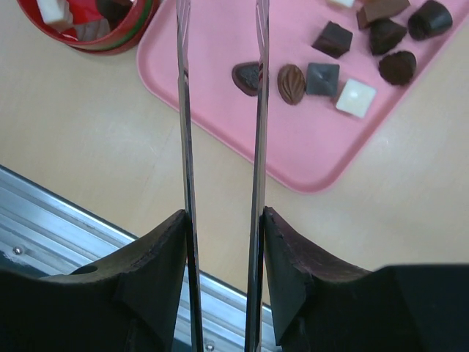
If air were blown at the dark square at (333, 42) from the outside inward toward the photo's middle, which way would the dark square at (333, 42) be pushed, left or right? Left.
If the image is split into two equal columns numbered 0 and 1 from the left, which holds the pink tray at (315, 139), column 0 or column 1? Column 1.
Trimming the image upward from its lower edge, which of the cream-white square at (357, 95) or the dark square at (333, 42) is the last to be trimmed off? The dark square.
Is a leftward sweep from the image centre the one that risks meeting the dark square at (333, 42)? No.
To group a napkin with the pink tray at (315, 139), which side of the photo, right or left, should it be placed on? Right.
